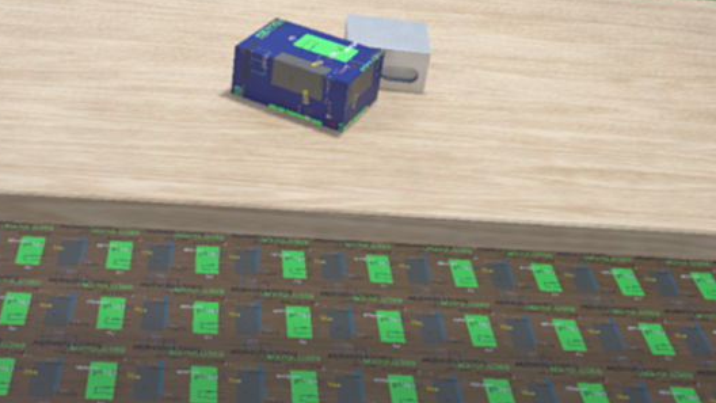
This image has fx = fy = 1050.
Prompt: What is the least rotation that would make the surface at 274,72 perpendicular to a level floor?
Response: around 0 degrees

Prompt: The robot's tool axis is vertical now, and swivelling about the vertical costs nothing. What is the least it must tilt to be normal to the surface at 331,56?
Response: around 0 degrees

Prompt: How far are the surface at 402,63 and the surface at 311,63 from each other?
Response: around 10.9 centimetres

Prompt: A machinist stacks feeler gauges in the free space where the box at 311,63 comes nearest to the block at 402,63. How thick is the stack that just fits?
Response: around 0.5 centimetres

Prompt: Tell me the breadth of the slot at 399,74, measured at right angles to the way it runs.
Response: around 1.6 centimetres

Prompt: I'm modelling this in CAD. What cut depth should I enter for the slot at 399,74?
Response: around 0.9 centimetres

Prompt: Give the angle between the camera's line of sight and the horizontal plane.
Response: around 34 degrees

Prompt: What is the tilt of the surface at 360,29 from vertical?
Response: around 90 degrees

